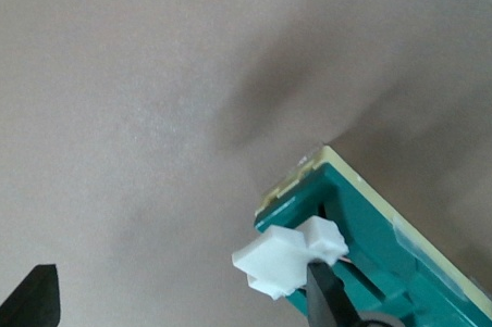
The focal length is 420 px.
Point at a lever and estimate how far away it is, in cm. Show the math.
Location: (286, 255)
Opposite edges: (248, 284), (333, 222)
Size in the image = √((333 − 248)² + (284 − 222)²) = 105 px
Real size ≈ 4.1 cm
Distance from the camera = focal length × real size ÷ size in the image = 420 × 4.1 ÷ 105 = 16.4 cm
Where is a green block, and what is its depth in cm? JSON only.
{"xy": [392, 262], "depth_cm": 15.8}
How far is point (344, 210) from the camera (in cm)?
16.2
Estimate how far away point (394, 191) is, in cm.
18.3
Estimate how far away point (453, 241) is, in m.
0.18
